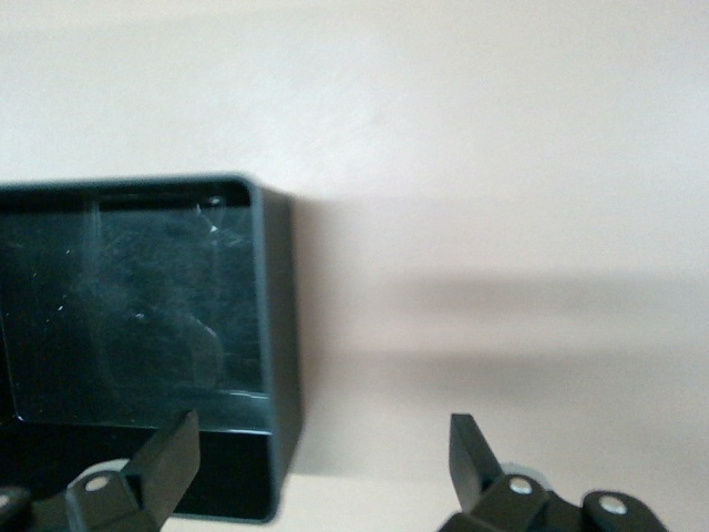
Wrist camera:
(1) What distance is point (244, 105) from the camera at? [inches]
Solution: The distance between the lens and point (244, 105) is 14.1 in.
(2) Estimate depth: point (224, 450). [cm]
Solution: Point (224, 450) appears at a camera distance of 36.5 cm.
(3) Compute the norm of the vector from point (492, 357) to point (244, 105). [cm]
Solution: The 3D distance between point (492, 357) and point (244, 105) comes to 29.6 cm.
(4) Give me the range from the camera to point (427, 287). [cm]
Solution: The camera sees point (427, 287) at a depth of 35.8 cm.
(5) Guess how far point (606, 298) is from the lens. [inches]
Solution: The depth of point (606, 298) is 13.3 in.
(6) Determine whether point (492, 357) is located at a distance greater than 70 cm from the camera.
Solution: no
